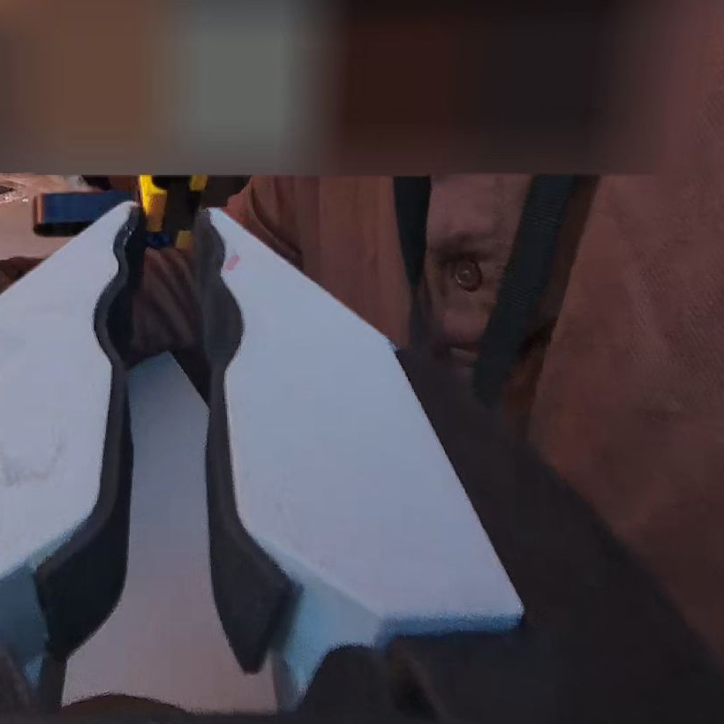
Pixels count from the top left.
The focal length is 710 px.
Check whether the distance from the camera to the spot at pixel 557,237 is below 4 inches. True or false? false
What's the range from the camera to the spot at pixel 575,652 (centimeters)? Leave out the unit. 7.1
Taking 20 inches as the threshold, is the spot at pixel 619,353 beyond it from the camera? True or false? false
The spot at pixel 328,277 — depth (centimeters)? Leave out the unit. 36.9
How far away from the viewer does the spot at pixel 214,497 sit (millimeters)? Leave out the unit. 76
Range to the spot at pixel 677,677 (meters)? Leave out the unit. 0.072
